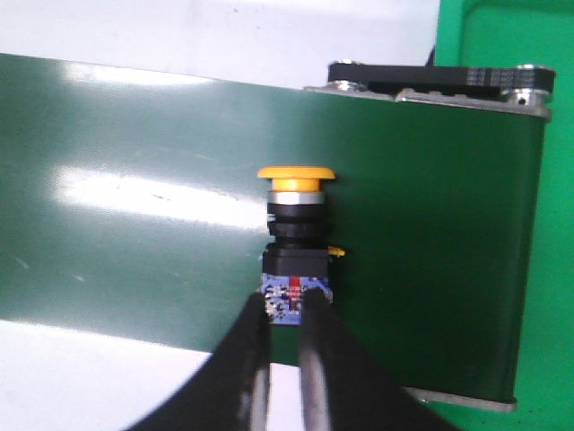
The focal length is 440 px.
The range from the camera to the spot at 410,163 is two hundred thirty-four millimetres.
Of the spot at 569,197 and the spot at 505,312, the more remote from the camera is the spot at 569,197.
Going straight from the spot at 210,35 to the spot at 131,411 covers two hundred sixty-seven millimetres.
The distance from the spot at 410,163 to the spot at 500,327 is ninety-six millimetres.
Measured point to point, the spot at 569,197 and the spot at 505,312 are one hundred seventeen millimetres apart.
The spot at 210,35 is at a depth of three hundred ten millimetres.
